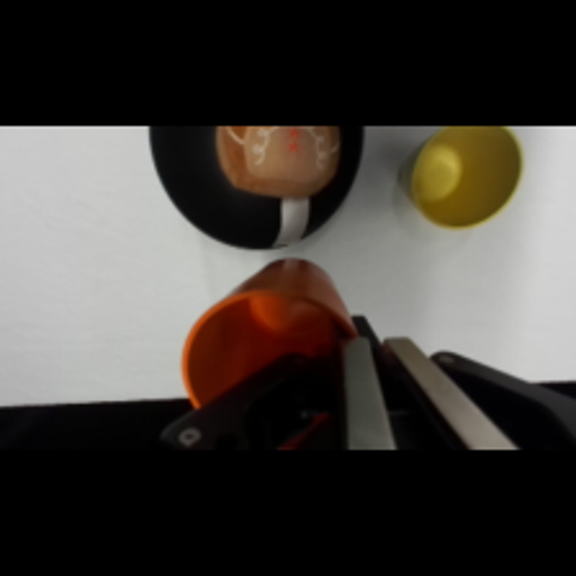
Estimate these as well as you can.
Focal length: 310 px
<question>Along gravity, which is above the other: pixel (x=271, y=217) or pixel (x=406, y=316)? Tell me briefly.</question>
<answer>It's pixel (x=271, y=217).</answer>
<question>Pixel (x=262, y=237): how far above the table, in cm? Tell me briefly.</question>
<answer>It's 4.7 centimeters up.</answer>
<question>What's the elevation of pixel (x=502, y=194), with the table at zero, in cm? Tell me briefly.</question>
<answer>It's 6.6 centimeters up.</answer>
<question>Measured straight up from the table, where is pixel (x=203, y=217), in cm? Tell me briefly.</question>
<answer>Its height is 5.0 centimeters.</answer>
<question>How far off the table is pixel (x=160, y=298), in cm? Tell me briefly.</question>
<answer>Its height is 0.0 centimeters.</answer>
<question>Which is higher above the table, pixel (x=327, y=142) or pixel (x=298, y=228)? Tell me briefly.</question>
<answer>It's pixel (x=327, y=142).</answer>
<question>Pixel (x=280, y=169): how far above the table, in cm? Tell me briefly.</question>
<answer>Its height is 8.1 centimeters.</answer>
